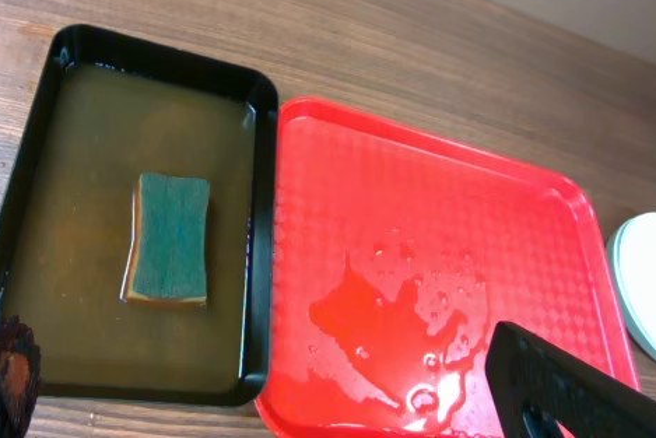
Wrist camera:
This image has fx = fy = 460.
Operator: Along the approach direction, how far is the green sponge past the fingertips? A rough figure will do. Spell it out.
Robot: twenty centimetres
